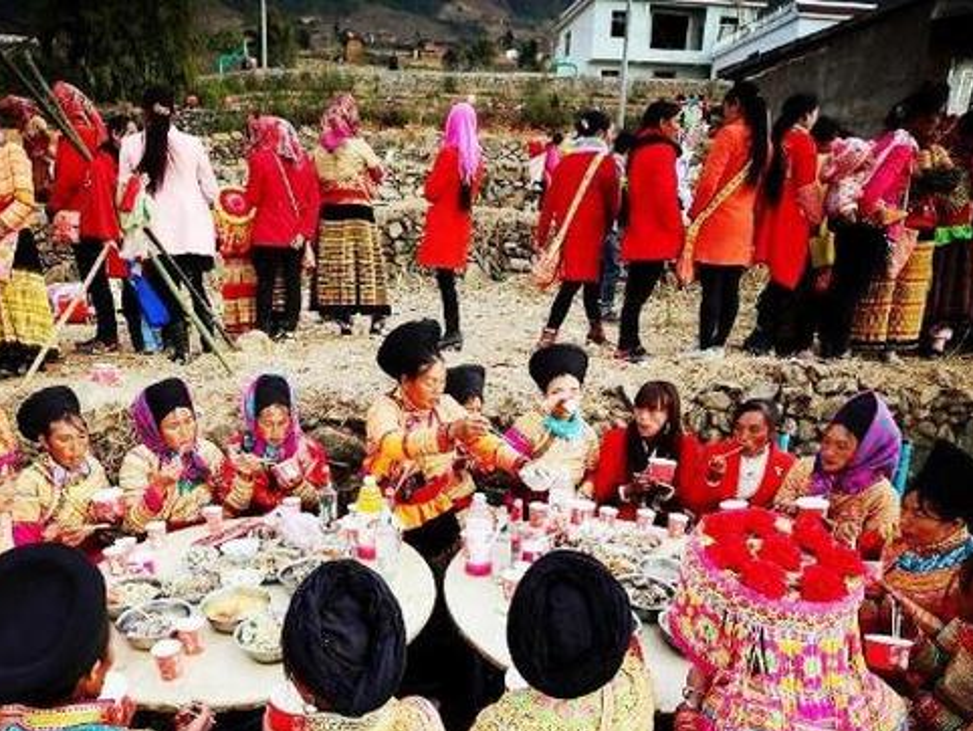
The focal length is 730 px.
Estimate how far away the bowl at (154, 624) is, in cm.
285.9
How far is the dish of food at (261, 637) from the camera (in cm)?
272.3
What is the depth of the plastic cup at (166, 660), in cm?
259.0
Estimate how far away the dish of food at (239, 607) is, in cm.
292.8
